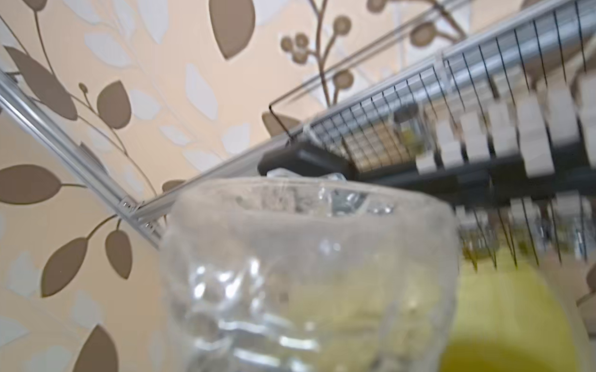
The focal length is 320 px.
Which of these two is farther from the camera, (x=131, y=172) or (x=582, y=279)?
(x=131, y=172)

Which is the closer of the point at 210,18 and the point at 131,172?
the point at 210,18

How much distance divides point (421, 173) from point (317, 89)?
7.80 inches

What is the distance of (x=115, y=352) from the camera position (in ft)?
1.970

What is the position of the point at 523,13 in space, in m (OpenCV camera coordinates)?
(0.183, -0.130, 0.264)

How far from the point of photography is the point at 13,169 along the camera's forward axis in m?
0.560

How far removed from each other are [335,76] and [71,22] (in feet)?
1.255

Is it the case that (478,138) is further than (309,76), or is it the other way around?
(309,76)

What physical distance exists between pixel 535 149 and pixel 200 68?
37.1 centimetres

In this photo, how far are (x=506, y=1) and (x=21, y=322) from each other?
0.770m

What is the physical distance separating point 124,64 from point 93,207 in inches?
12.56

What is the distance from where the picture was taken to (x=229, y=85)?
41.4 cm

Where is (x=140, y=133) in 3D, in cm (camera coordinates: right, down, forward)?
(-26.4, -8.1, 53.2)

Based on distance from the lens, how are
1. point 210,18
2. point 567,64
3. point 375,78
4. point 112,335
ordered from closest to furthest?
point 567,64
point 375,78
point 210,18
point 112,335

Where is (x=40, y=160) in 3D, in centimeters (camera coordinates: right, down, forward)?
(-48.5, -4.4, 59.3)

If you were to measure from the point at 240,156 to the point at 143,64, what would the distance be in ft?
0.578

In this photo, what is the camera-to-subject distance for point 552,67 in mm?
278

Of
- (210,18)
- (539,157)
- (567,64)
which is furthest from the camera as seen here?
(210,18)

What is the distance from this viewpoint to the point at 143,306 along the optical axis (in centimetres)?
65.9

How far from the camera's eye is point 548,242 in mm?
213

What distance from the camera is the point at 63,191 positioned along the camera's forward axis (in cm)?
60.6

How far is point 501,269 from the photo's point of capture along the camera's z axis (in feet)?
0.789

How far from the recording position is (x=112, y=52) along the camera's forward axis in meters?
0.451
